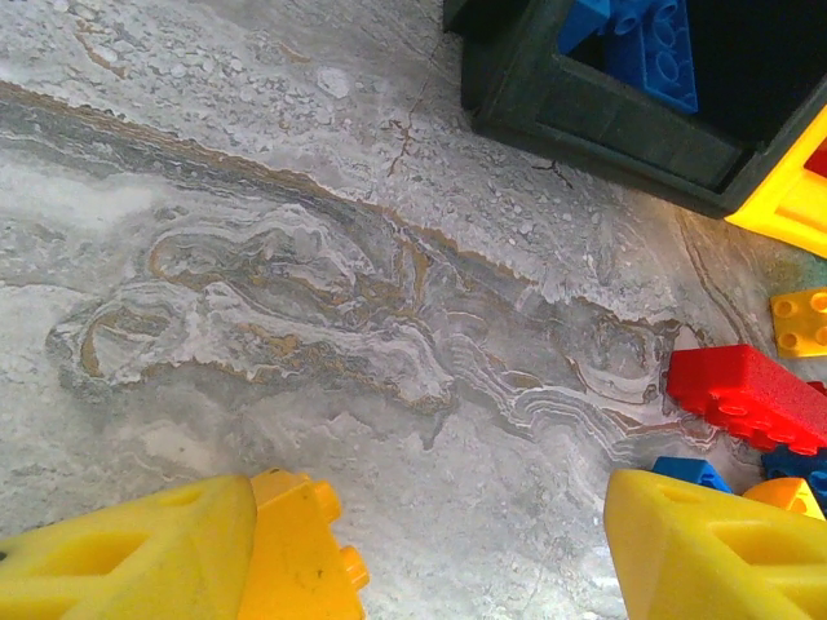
If the red brick at pixel (748, 394) slid into the yellow-orange brick at pixel (297, 556), which way would the yellow-orange brick at pixel (297, 556) get knocked from the camera's view, right or left? Left
Shove the red brick at pixel (748, 394) away from the yellow-orange brick at pixel (297, 556): does it go left or right in this picture? Right
Suppose a hand presses on the camera-view left side of the yellow brick at pixel (804, 320) and shoves it sideways; will the yellow brick at pixel (804, 320) go toward the gripper or away from the gripper? Away from the gripper
At a constant speed, which of the yellow-orange brick at pixel (297, 556) or the red brick at pixel (748, 394) would the camera reach later if heading straight for it? The red brick
